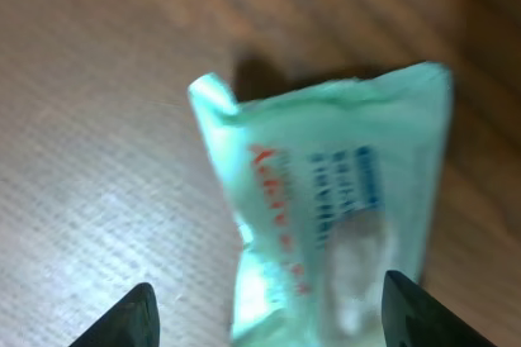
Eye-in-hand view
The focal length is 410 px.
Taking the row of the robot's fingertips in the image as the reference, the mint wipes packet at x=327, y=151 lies above it.
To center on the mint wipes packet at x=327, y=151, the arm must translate right.
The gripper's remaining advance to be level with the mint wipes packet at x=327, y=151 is 0.024 m.
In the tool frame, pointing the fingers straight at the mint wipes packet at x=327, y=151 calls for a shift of 0.017 m to the right and 0.031 m up.
